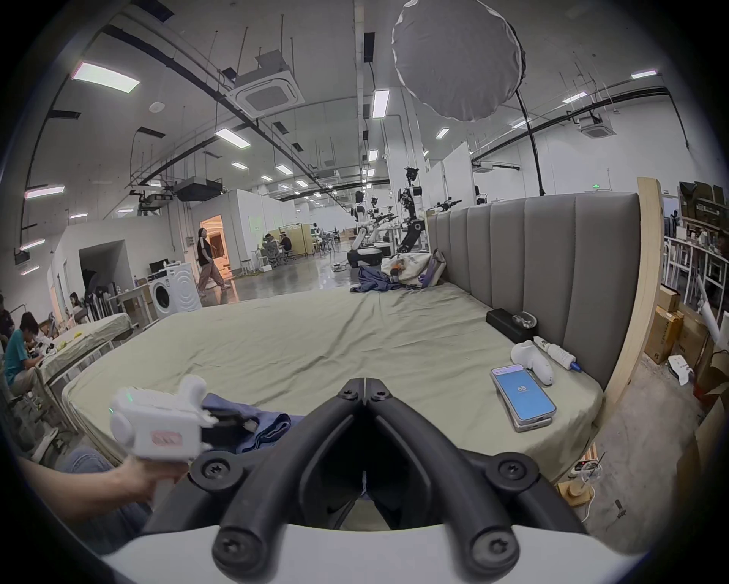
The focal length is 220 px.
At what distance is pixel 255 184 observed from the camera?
7059 millimetres

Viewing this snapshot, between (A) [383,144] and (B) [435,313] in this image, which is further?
(A) [383,144]

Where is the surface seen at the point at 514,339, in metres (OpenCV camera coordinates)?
(0.378, 0.118, 0.452)

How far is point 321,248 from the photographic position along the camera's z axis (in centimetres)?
733.0

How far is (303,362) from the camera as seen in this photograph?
21.00 inches

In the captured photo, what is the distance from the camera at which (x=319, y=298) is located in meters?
1.093

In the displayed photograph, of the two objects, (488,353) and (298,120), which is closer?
(488,353)

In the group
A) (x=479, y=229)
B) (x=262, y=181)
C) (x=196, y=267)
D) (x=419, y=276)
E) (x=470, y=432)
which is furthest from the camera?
(x=262, y=181)

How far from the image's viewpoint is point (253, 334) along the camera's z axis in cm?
75.0

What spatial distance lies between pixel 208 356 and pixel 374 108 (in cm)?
515.0

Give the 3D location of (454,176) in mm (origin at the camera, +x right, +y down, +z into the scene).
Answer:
(1319, -1701, 2710)

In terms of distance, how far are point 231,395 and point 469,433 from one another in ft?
1.632

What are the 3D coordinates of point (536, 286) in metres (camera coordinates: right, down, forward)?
(0.433, -0.015, 0.433)

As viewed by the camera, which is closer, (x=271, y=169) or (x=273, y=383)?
(x=273, y=383)

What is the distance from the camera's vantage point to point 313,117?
5.445 m

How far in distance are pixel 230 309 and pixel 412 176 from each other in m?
2.591

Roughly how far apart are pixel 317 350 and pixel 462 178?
2.936 meters

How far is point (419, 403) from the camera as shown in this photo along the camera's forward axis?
35.5 cm

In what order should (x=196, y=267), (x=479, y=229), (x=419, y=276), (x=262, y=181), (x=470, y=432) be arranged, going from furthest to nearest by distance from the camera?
(x=262, y=181) → (x=196, y=267) → (x=419, y=276) → (x=479, y=229) → (x=470, y=432)

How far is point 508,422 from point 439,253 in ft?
2.858

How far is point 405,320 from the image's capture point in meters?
0.697

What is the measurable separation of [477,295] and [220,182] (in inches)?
342.51

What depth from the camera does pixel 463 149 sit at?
2.199 meters
